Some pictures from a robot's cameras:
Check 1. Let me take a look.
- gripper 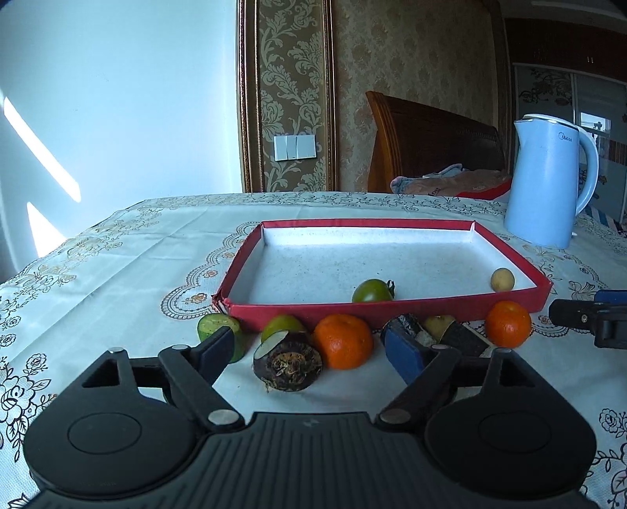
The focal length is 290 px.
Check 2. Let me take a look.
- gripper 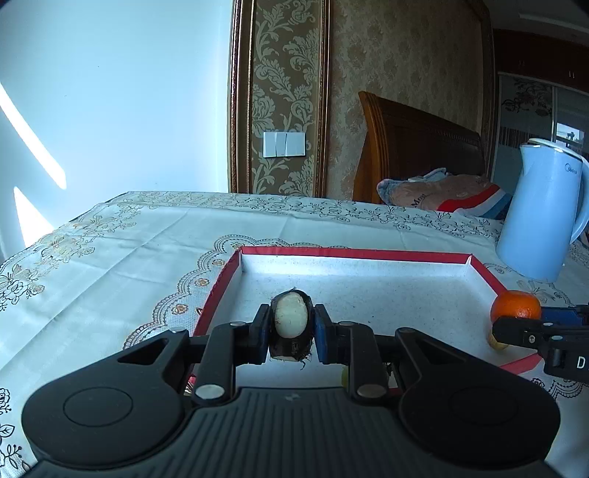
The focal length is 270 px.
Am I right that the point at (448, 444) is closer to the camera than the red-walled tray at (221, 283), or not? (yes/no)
Yes.
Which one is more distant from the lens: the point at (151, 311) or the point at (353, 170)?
The point at (353, 170).
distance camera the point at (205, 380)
Roughly 0.064 meters.
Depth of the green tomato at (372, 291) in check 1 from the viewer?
Roughly 0.239 meters.
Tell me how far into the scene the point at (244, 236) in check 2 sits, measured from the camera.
Roughly 0.435 meters.
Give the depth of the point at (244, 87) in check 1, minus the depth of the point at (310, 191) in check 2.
-0.279 meters.
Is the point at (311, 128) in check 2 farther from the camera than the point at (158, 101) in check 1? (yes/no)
Yes.
